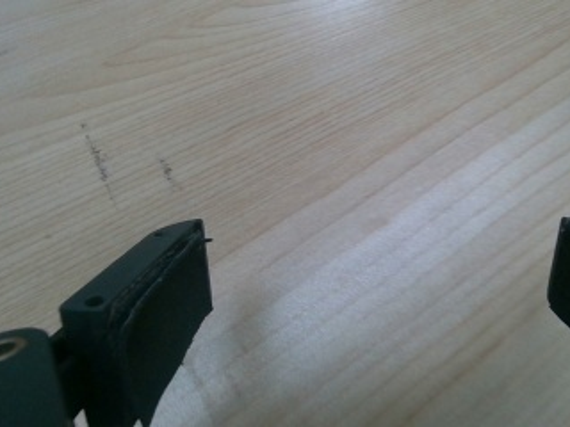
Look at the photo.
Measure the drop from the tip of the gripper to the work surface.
To bring its tips level with the work surface, the hand must descend 1.8 cm.

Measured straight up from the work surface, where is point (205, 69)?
Relative to the work surface, the height of point (205, 69) is 0.0 cm.

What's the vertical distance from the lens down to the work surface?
The lens's height over the work surface is 12.6 cm.

